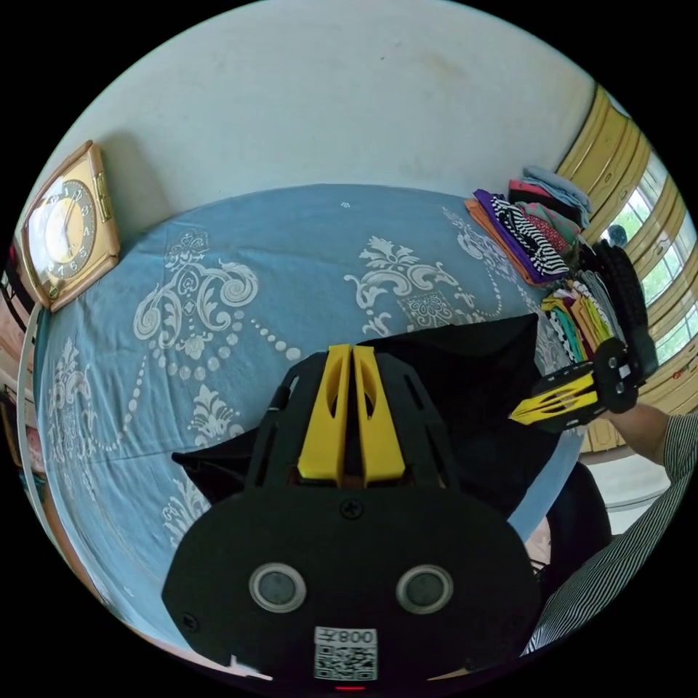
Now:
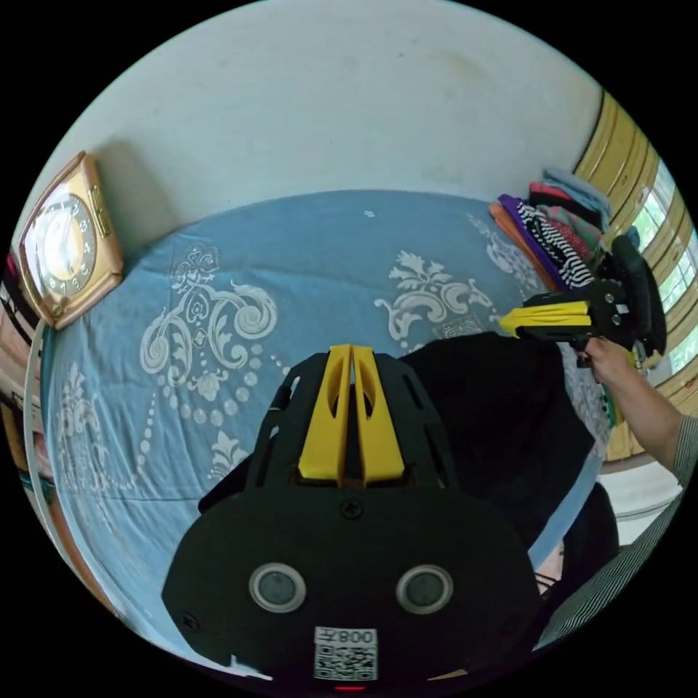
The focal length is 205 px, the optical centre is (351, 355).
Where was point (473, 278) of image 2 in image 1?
[441, 261]
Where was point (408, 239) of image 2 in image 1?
[381, 227]
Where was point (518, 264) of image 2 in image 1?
[490, 252]
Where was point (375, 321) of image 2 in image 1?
[344, 293]
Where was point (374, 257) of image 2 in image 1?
[347, 240]
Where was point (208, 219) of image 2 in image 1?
[199, 207]
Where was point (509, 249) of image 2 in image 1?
[481, 239]
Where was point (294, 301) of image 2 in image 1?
[273, 275]
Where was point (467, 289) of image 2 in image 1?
[434, 270]
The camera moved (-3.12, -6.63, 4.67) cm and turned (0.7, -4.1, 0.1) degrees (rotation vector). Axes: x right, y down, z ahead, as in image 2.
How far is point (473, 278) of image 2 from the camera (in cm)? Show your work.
Match in image 1: (441, 261)
Lens distortion: too large to triangulate
Estimated depth ≈ 49.8 cm
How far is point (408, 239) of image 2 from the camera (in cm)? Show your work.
Match in image 1: (381, 227)
Lens distortion: too large to triangulate
Estimated depth ≈ 51.8 cm
